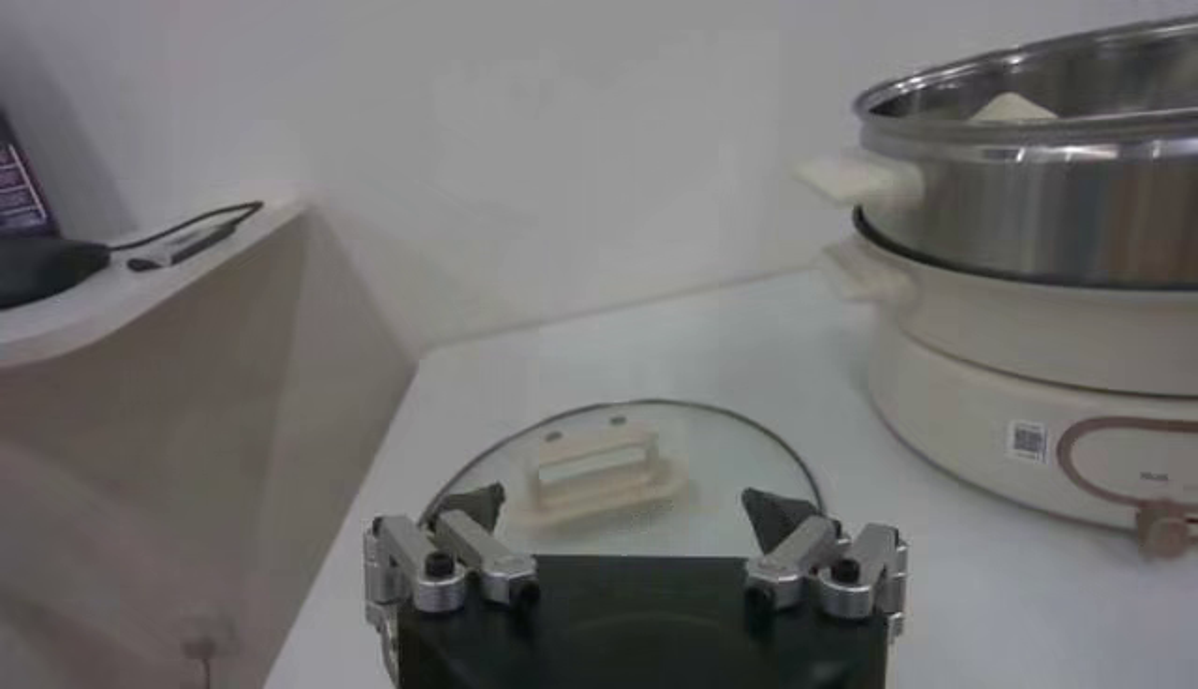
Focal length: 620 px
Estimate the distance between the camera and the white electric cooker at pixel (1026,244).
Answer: About 28.4 centimetres.
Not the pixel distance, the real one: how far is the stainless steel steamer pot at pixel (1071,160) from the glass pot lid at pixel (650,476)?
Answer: Close to 26.9 centimetres.
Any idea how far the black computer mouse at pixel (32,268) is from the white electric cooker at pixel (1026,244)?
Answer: Close to 65.3 centimetres.
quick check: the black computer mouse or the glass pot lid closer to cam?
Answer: Closer: the glass pot lid
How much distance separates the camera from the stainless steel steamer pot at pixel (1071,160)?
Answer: Maybe 25.6 centimetres.
